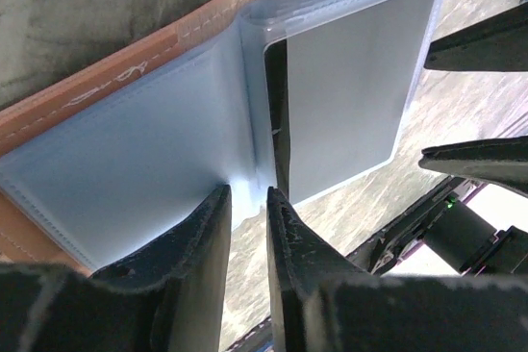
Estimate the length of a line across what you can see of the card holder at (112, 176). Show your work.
Actual size ≈ 12.2 cm
Edge pixels: (37, 223), (432, 25)
Apparent size = √((432 − 37)² + (223 − 25)²) = 442 px
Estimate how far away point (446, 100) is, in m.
0.28
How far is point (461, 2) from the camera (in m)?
0.20
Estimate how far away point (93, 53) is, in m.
0.09
